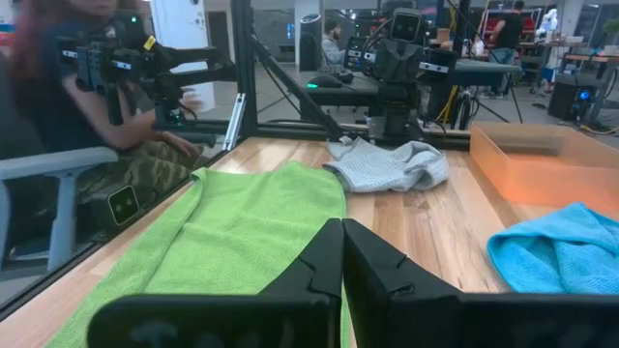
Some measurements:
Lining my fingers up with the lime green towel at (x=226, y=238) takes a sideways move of 12 centimeters to the left.
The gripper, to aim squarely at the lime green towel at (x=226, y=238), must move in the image down.
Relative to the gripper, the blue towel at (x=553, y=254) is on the right.
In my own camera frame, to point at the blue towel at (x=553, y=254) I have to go down.
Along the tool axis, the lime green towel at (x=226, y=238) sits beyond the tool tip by 24 centimeters.
